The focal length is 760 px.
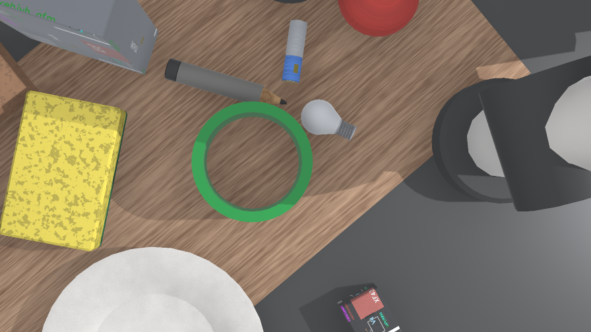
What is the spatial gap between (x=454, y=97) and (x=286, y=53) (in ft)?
0.462

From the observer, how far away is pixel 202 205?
2.041ft

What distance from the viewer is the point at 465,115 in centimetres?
59.8

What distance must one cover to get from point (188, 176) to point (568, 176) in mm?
301

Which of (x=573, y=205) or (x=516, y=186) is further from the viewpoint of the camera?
(x=573, y=205)

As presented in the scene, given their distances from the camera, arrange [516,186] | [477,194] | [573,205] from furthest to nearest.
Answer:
1. [573,205]
2. [477,194]
3. [516,186]

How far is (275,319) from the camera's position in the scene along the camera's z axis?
626 millimetres

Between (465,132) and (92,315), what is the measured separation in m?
0.332

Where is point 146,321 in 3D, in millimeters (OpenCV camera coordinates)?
(-122, 126, 615)

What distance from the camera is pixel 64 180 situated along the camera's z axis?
585 mm

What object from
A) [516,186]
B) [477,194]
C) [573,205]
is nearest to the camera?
[516,186]

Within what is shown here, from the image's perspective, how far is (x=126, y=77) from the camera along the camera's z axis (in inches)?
24.40

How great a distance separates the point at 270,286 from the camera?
2.048ft

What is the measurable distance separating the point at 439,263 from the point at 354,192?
0.093m

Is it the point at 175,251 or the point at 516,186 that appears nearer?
the point at 516,186

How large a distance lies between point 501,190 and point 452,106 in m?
0.077

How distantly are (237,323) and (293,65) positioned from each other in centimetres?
21.4

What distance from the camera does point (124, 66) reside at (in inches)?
23.45

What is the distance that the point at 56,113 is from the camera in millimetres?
585

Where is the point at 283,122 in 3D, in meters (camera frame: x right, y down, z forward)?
(-0.009, -0.033, 0.578)

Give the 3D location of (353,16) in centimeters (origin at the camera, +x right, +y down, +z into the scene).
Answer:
(4.5, -11.6, 58.6)

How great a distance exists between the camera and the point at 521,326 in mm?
636
